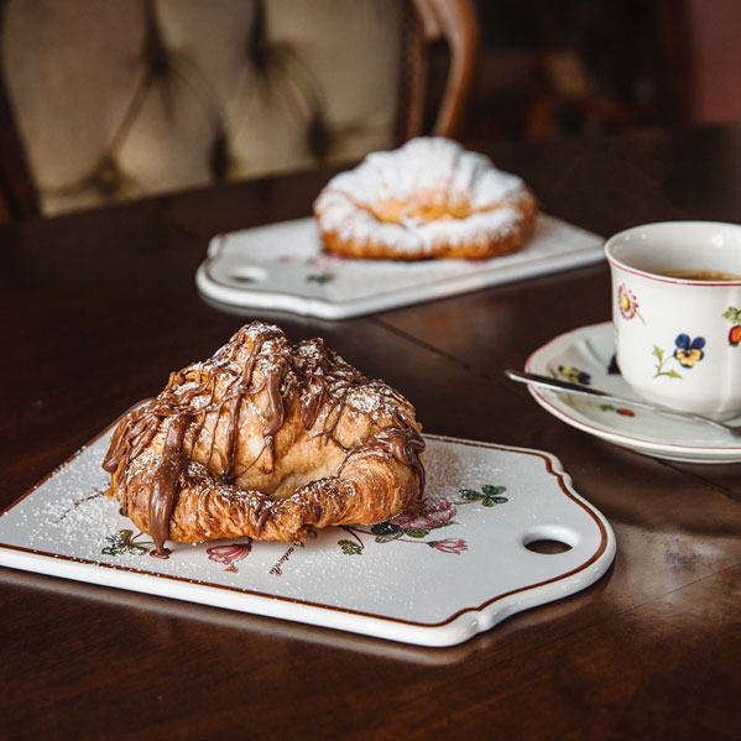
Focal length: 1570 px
Operator: Quick question, how long is the croissant at (266, 445), in metres? Roughly is fine.
Robot: 0.13
Operator: Please compute the straight-line distance between the white ceramic serving board at (366, 281) and the croissant at (266, 445). In metres, please. Roughly is fine.
Robot: 0.29
Operator: What would the white ceramic serving board at (366, 281) measure tip to tip, in metres? Roughly is fine.
Robot: 0.24
Operator: Hey, which is nearer the camera, the croissant at (266, 445) or the white ceramic serving board at (366, 281)?
Robot: croissant
